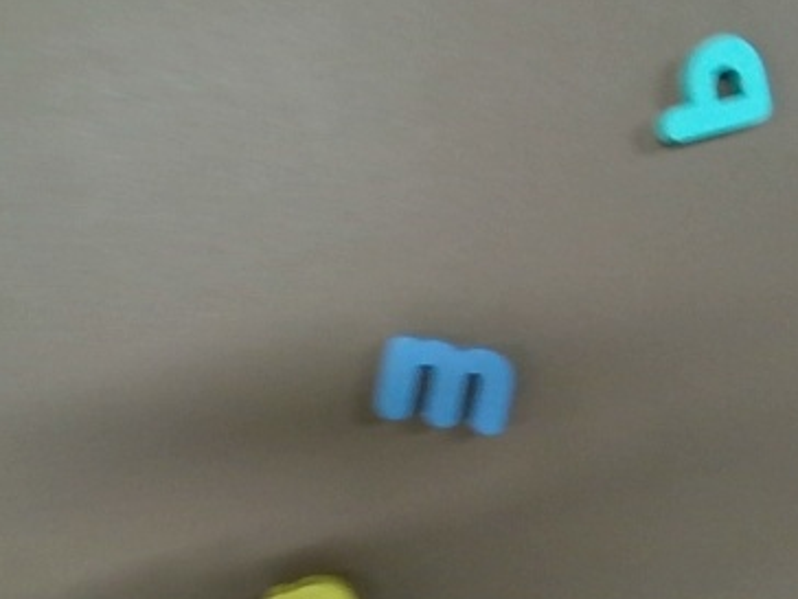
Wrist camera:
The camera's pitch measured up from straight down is 9 degrees.
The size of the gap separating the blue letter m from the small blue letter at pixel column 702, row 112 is 8 centimeters.
